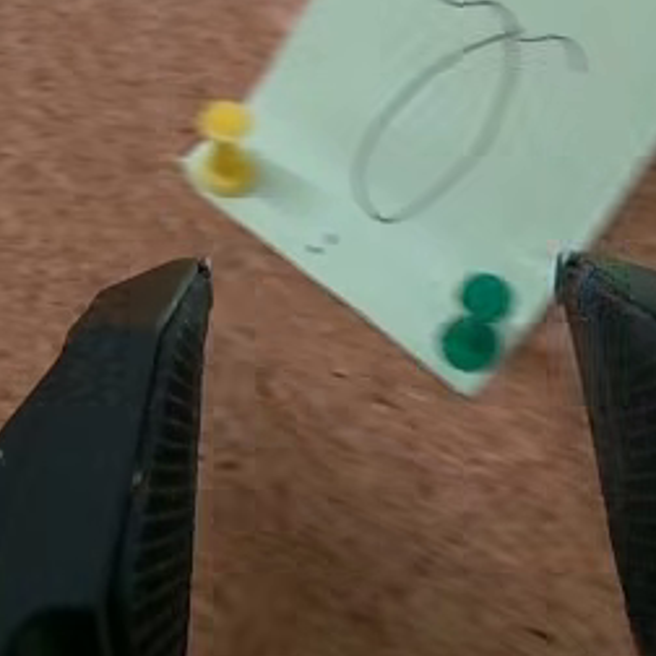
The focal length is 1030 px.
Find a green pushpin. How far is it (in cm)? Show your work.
Pixel: (467, 339)
Edges: (461, 370), (492, 276)
Apparent size = √((492 − 461)² + (370 − 276)²) = 99 px
True size ≈ 1.2 cm
Distance = focal length × true size / apparent size = 1030 × 1.2 / 99 = 12.5 cm
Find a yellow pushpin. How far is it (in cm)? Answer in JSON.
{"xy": [225, 173], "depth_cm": 13.8}
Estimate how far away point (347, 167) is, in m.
0.142
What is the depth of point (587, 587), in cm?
11.2
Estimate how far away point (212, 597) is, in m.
0.109
